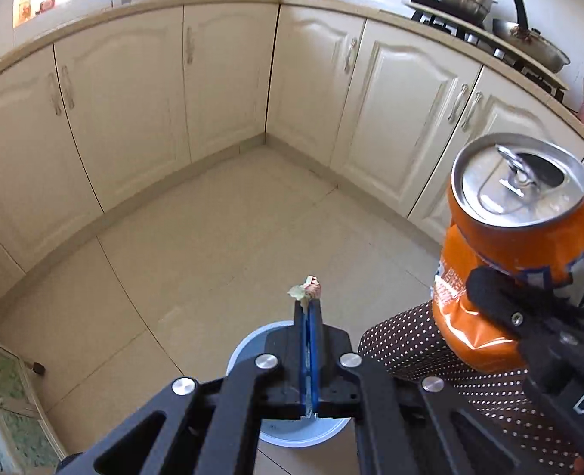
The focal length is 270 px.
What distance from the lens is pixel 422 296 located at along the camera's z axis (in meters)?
0.901

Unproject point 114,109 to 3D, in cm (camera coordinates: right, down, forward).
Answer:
(-58.4, -41.7, 64.9)

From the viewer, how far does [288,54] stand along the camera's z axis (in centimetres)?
94.1

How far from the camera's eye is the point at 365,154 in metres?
1.000

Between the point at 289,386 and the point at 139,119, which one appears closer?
the point at 289,386

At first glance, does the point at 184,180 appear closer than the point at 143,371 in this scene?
No

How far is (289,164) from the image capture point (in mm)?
1304

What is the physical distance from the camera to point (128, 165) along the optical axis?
2.734 feet

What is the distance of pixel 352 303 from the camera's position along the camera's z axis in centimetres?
85.9

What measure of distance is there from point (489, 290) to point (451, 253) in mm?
39

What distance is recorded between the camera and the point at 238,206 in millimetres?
1078

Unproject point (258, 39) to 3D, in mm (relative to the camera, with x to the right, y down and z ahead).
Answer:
(-151, -826, 879)

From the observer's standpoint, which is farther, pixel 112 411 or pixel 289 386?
pixel 112 411

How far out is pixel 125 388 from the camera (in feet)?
1.879

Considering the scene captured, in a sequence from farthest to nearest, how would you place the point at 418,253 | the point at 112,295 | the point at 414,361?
1. the point at 418,253
2. the point at 112,295
3. the point at 414,361

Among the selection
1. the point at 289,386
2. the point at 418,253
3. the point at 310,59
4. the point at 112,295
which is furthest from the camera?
the point at 418,253

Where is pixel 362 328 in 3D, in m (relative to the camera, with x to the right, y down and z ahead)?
(0.225, 0.295, 0.801)

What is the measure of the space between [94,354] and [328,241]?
3.092ft

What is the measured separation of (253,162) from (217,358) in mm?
936

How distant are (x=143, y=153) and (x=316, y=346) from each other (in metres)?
1.027

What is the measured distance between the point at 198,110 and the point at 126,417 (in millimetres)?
1102

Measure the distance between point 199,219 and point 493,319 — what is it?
3.398ft

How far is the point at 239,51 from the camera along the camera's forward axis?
0.863 metres
